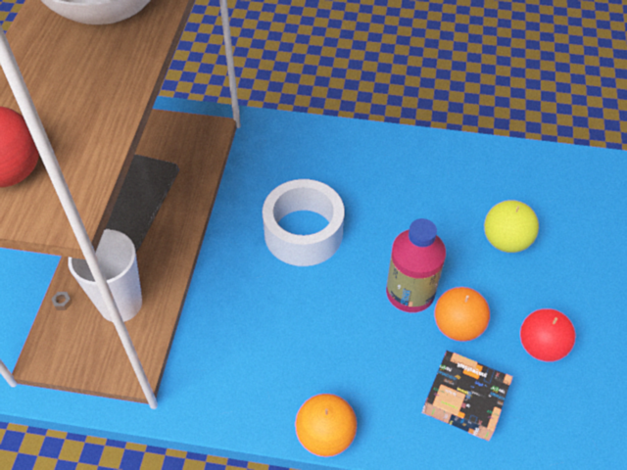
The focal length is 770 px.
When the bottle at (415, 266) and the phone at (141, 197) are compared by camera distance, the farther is the phone.
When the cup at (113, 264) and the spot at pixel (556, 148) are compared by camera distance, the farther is the spot at pixel (556, 148).
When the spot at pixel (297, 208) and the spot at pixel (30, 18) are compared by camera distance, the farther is the spot at pixel (297, 208).
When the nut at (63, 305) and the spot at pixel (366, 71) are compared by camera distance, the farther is the spot at pixel (366, 71).
